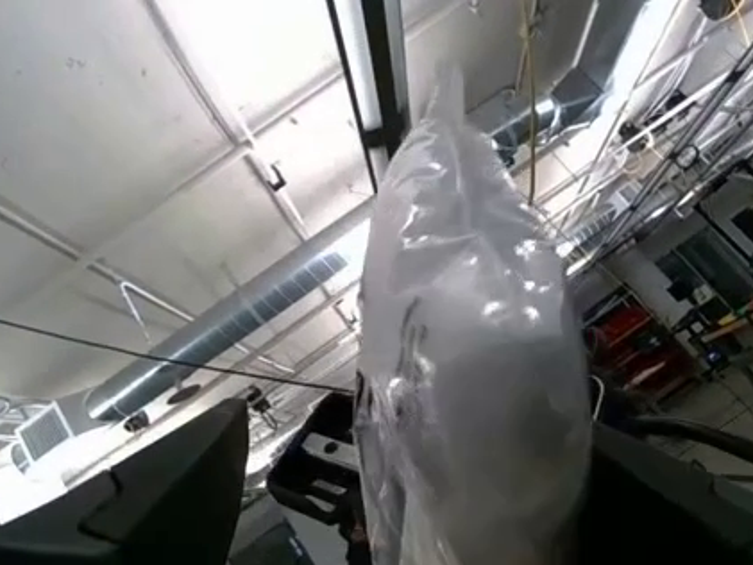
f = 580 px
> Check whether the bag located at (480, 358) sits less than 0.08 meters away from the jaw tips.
Yes
